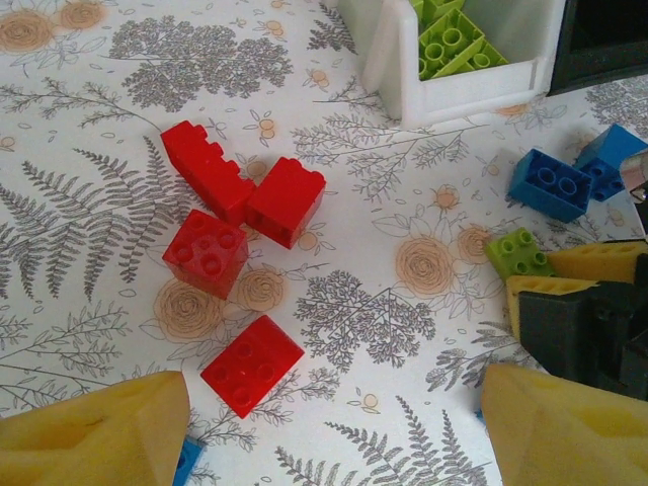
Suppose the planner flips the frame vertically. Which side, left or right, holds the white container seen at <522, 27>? right
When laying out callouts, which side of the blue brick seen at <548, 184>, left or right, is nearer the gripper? left
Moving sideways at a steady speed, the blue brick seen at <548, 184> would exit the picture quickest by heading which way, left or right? right
